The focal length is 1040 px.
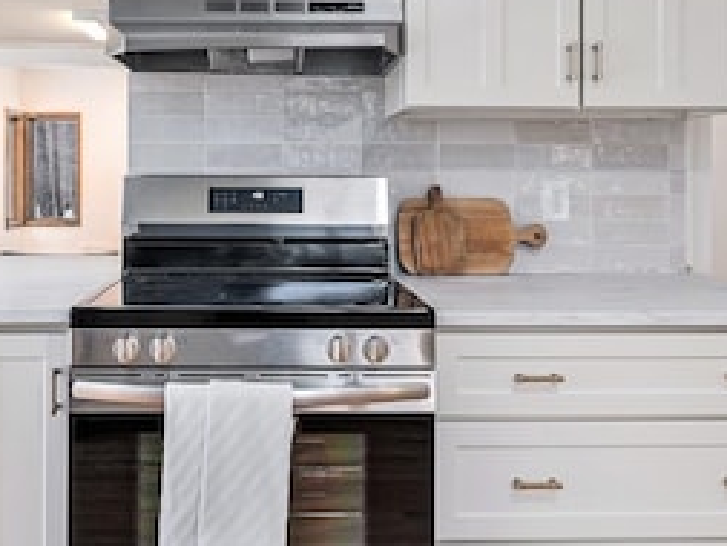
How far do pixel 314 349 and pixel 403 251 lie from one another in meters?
0.82

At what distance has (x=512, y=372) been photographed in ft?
7.65

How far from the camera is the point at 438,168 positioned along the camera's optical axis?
2.97 m

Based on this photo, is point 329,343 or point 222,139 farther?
point 222,139

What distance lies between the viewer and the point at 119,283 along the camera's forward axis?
254 centimetres

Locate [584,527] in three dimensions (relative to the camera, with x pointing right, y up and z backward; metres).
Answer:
(0.48, -0.55, -2.38)

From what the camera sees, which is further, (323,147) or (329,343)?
(323,147)

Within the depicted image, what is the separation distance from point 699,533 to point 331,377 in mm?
896

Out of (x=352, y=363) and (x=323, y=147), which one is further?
(x=323, y=147)

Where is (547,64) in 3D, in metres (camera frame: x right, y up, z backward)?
(0.46, 0.53, -2.62)

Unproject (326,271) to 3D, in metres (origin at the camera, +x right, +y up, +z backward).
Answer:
(-0.10, 0.01, -2.68)

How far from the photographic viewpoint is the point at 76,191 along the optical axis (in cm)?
904

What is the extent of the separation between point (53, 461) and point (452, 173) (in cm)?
136

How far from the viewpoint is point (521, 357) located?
233cm

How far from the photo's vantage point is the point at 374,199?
107 inches

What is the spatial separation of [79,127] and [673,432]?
7.52 meters

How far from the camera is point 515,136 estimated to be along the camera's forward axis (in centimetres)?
297

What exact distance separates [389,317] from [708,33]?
116 cm

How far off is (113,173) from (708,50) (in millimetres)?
7136

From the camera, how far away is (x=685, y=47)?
8.64 feet

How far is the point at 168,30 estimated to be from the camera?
2.50m
